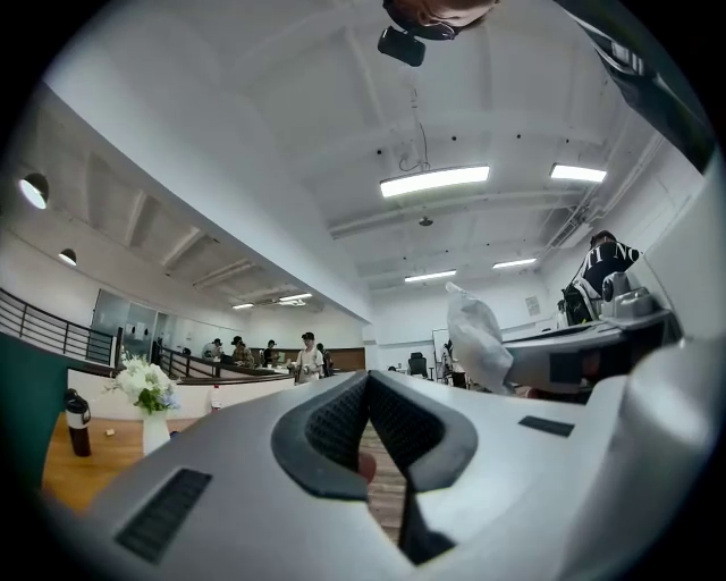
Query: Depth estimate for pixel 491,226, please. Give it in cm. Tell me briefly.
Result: Pixel 491,226 sits about 313 cm away.
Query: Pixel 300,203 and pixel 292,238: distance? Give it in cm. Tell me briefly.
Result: roughly 65 cm
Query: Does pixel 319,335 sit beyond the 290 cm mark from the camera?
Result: Yes
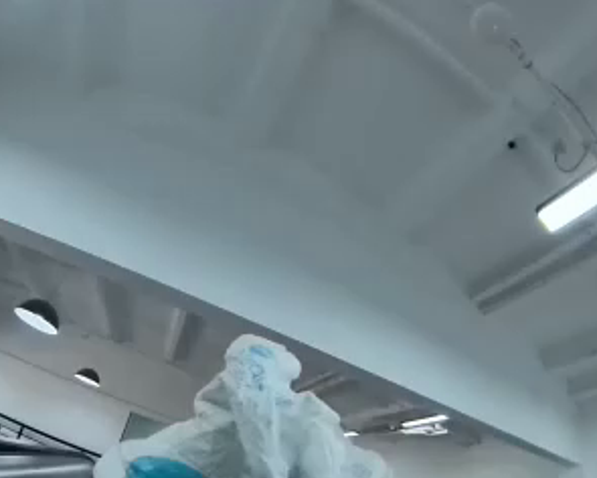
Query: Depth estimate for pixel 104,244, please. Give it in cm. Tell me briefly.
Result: Pixel 104,244 sits about 160 cm away.
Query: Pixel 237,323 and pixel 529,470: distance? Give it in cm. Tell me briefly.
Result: roughly 544 cm
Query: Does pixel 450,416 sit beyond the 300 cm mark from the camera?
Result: No
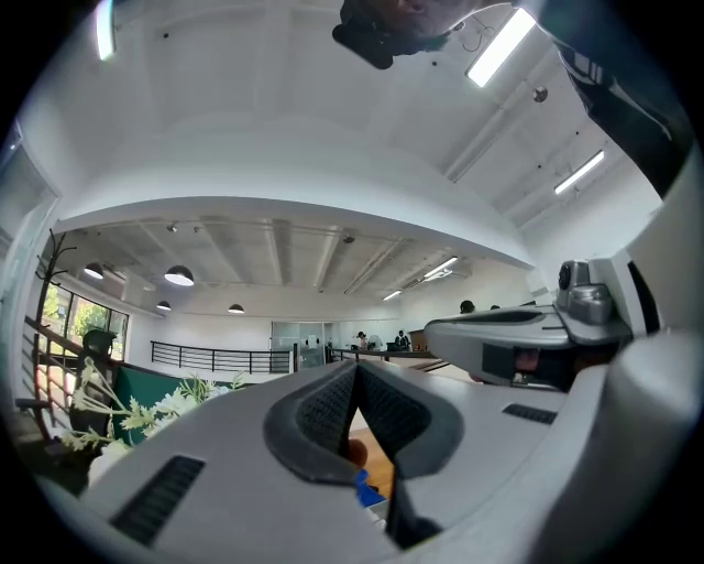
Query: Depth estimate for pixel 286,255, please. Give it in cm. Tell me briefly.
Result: Pixel 286,255 sits about 453 cm away.
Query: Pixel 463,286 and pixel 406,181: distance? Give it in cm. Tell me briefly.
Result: roughly 448 cm
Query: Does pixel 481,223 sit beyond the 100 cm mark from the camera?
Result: Yes
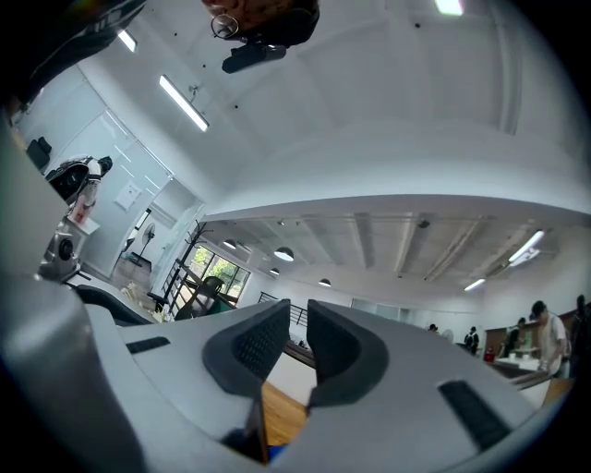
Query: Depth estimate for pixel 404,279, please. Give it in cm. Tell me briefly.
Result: Pixel 404,279 sits about 533 cm away.
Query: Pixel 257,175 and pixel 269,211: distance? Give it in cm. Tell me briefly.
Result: roughly 133 cm
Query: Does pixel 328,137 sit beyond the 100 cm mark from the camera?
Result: Yes
